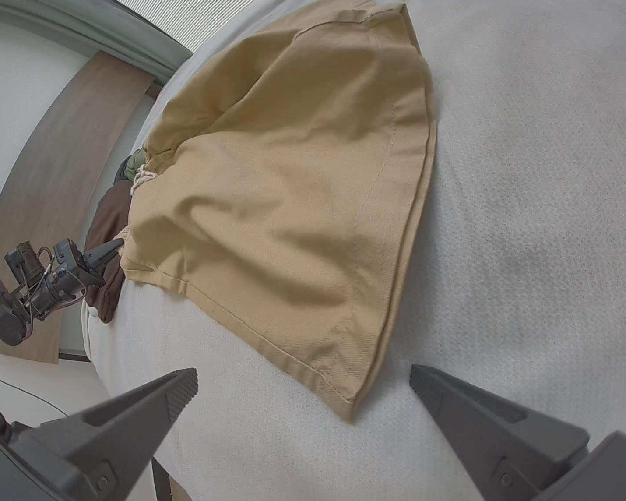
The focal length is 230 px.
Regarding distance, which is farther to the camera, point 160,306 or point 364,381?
point 160,306

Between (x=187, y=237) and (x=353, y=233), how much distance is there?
0.476 ft

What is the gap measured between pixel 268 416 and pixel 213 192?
0.502ft

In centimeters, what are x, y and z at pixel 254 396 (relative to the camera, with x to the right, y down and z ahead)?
(-3.4, 8.6, 11.7)

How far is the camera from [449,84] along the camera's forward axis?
10.0 centimetres

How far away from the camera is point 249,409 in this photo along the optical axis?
117mm

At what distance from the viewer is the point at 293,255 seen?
0.121 metres

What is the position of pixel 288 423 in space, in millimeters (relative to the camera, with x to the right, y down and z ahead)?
(-12, 91, 101)

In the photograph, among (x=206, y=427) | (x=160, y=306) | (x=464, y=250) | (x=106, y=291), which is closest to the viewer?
(x=464, y=250)

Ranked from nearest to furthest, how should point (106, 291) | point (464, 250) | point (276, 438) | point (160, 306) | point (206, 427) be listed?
point (464, 250) < point (276, 438) < point (206, 427) < point (160, 306) < point (106, 291)

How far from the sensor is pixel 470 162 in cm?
8.7

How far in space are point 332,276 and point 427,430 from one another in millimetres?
79

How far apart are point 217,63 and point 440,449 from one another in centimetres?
29.6

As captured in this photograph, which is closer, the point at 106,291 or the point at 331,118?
the point at 331,118

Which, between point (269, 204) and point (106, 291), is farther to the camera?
point (106, 291)

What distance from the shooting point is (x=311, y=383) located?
0.332 ft

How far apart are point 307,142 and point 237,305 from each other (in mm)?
122

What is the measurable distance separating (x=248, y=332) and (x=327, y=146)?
12.8 cm

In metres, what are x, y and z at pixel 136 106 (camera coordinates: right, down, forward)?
(-0.912, -0.766, 0.869)

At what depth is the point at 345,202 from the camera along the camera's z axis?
112mm

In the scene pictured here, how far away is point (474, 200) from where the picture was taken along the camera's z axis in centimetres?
8.2

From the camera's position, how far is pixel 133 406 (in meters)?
0.046

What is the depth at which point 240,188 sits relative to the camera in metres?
0.153
